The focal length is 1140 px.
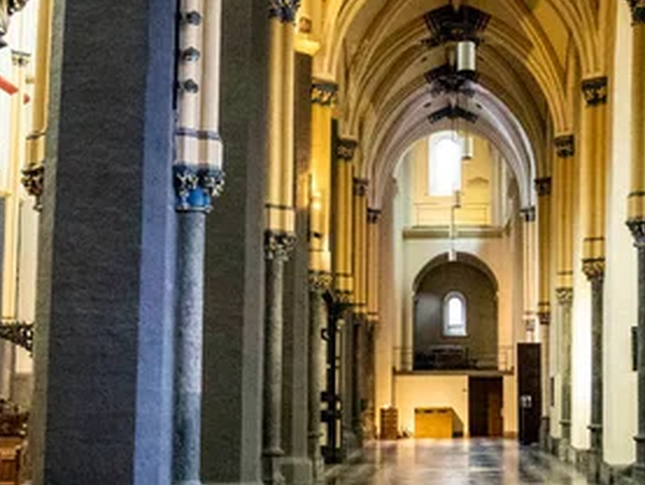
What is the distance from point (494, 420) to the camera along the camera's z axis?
39.0 m

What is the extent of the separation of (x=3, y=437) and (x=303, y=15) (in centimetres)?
1009

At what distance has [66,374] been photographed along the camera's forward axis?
7840 millimetres

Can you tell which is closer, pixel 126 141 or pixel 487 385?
pixel 126 141

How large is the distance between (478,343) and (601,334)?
25.9 meters

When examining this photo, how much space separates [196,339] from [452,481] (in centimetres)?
951

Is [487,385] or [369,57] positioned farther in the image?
[487,385]

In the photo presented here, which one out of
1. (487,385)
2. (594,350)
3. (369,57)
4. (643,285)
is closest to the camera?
(643,285)

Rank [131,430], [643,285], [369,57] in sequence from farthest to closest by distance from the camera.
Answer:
[369,57], [643,285], [131,430]

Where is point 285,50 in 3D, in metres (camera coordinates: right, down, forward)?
(-0.44, -2.31, 13.88)

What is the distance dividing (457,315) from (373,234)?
36.7 feet

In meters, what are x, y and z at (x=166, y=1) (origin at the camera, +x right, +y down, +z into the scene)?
(-1.11, -1.73, 8.36)

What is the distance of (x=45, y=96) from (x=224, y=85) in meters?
4.46

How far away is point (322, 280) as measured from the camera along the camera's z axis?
20357mm

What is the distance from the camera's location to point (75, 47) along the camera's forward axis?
8104 millimetres

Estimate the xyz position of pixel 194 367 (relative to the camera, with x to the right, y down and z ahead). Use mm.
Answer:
(-987, 972, 9045)

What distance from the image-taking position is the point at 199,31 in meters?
8.97

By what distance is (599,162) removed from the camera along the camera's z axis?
18693 millimetres

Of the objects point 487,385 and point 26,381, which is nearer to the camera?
point 26,381

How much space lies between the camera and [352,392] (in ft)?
91.2

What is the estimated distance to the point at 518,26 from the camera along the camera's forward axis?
82.9ft

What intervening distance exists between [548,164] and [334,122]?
22.4 feet

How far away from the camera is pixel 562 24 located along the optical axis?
23.1m
